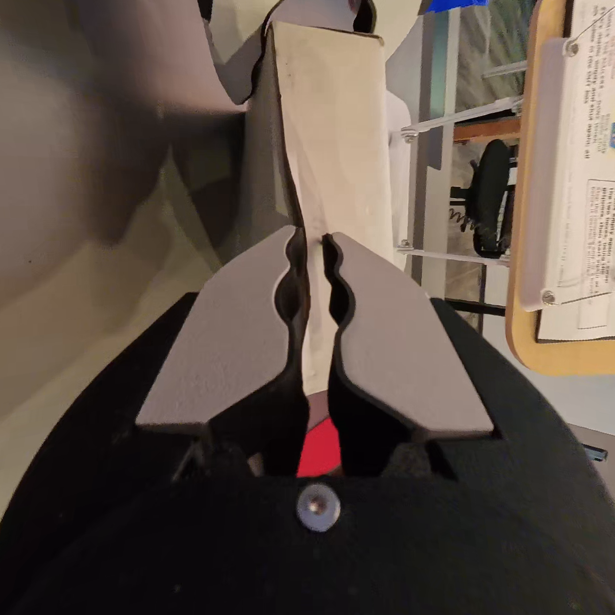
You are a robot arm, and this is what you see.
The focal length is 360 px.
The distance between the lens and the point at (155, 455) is 6.3 cm.
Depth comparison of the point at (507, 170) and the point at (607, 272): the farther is the point at (507, 170).
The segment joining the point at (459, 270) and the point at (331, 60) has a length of 373.7 cm.
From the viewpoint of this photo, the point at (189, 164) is 20.4 cm away.
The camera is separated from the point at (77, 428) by 6.7 cm.
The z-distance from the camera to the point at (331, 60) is 13.7 cm.
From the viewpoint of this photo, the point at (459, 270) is 353.4 cm away.
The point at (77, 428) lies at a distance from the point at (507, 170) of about 227.1 cm.
